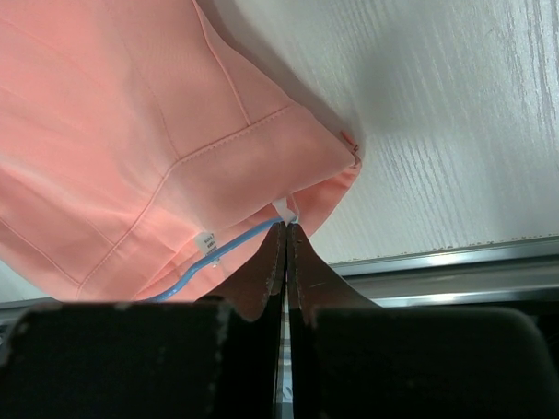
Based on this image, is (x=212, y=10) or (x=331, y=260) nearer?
(x=212, y=10)

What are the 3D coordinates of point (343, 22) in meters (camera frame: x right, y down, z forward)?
(0.032, -0.093, 0.169)

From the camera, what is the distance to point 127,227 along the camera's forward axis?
278 mm

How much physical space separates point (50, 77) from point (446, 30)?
236 mm

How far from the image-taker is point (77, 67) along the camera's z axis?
0.717 ft

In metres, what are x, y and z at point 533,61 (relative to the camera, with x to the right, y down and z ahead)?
(0.115, -0.067, 0.152)

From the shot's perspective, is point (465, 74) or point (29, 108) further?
point (29, 108)

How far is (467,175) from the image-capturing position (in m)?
0.19

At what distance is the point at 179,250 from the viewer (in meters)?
0.27

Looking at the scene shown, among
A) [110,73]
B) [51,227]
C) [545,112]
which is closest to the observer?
[545,112]

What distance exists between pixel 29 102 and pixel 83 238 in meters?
0.11

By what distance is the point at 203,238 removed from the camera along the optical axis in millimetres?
252

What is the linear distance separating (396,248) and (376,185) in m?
0.05

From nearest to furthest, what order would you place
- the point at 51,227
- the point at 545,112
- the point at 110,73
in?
the point at 545,112, the point at 110,73, the point at 51,227

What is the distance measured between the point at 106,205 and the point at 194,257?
0.08 meters

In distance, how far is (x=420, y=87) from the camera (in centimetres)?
17.4

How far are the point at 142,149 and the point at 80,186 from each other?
0.08 meters

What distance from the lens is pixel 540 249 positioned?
0.666 ft

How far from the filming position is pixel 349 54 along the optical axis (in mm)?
176

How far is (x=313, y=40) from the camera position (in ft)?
0.59

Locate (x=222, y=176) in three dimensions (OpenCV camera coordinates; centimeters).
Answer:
(-3.4, -2.2, 21.5)

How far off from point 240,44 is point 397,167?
11.1 centimetres

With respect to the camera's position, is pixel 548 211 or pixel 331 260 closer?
pixel 548 211
